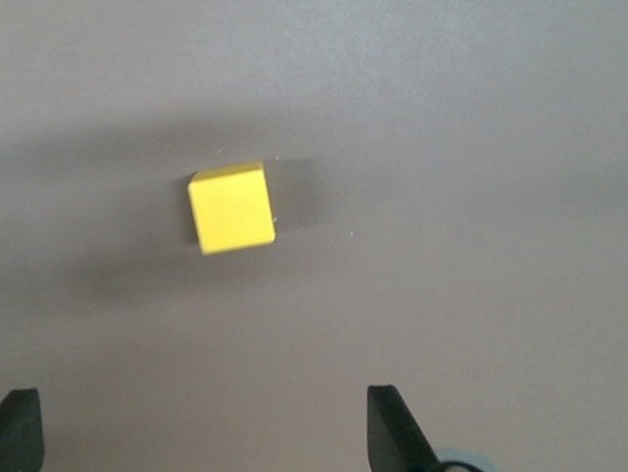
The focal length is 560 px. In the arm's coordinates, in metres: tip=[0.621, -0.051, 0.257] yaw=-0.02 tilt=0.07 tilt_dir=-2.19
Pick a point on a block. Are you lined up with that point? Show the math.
Block: pixel (230, 197)
Going straight down, the gripper lands at: (236, 226)
Offset right in the picture ≈ -0.004 m
Offset up in the picture ≈ 0.020 m
Picture right, in the arm's axes = (cos(yaw), sin(yaw)) = (cos(-0.02), sin(-0.02)) = (1.000, -0.020)
Picture up, in the arm's axes = (-sin(yaw), cos(yaw)) = (0.020, 1.000)
Move = offset right × picture right + offset up × picture up = -0.004 × (1.000, -0.020) + 0.020 × (0.020, 1.000) = (-0.004, 0.020) m
New position = tip + move = (0.621, -0.051) + (-0.004, 0.020) = (0.617, -0.031) m
Length of the move = √((-0.004)² + 0.020²) = 0.02040 m
Lined up (within 0.02 m)? 0.02040 ≥ 0.02, so no
